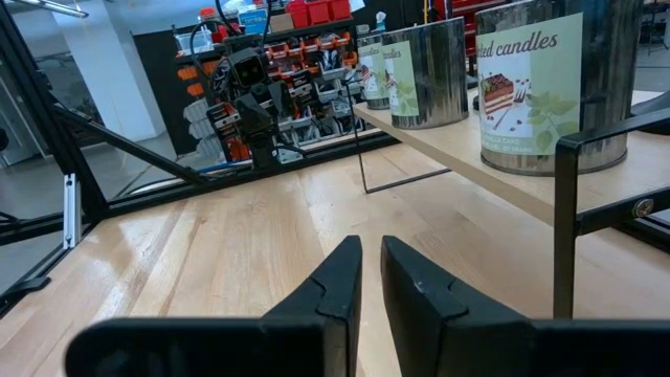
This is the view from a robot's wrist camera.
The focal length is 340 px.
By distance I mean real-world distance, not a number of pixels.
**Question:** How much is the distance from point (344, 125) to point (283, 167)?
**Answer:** 178.0 centimeters

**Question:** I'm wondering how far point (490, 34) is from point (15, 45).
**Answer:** 79.0 centimeters

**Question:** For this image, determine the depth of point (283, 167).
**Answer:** 75.7 centimeters

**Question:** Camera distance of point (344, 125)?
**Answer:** 247.7 centimeters

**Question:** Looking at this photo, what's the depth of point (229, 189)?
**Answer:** 74.0 centimeters

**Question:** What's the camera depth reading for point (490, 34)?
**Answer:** 17.6 centimeters

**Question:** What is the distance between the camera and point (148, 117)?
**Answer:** 472.2 centimeters

